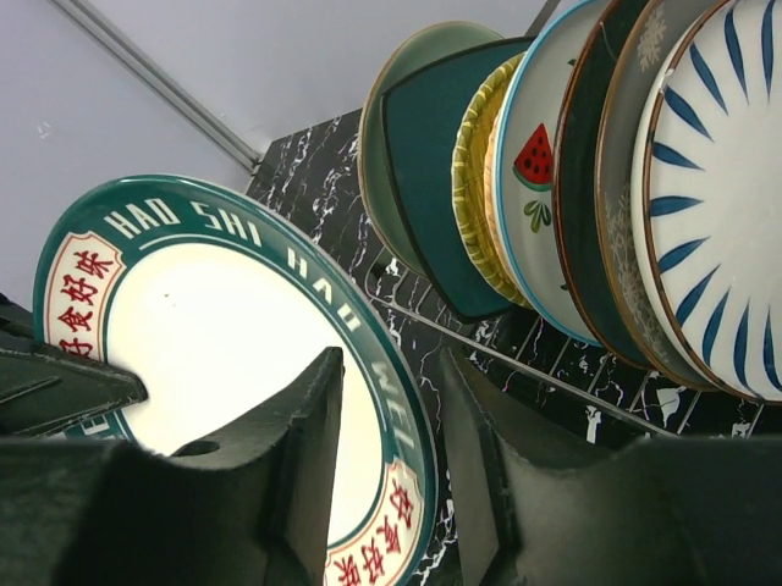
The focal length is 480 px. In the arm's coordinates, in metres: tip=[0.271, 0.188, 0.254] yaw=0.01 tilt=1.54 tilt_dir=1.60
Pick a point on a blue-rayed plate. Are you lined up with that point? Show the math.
Blue-rayed plate: pixel (706, 235)
Where the gripper would land if it went straight down: (390, 360)
Error right in the image ≈ 0.107 m
Error up in the image ≈ 0.084 m
Image right, in the arm's axes = (cos(yaw), sin(yaw)) = (cos(0.01), sin(0.01)) = (1.000, 0.010)
Image up, in the arm's axes = (-sin(yaw), cos(yaw)) = (-0.010, 1.000)
Move = error right * image right + error up * image up = 0.107 * (1.000, 0.010) + 0.084 * (-0.010, 1.000) = (0.106, 0.085) m
New position = tip + move = (0.271, 0.188) + (0.106, 0.085) = (0.377, 0.273) m
Length of the move = sqrt(0.106^2 + 0.085^2) = 0.136 m
Lined up (within 0.02 m)? 0.136 >= 0.02, so no
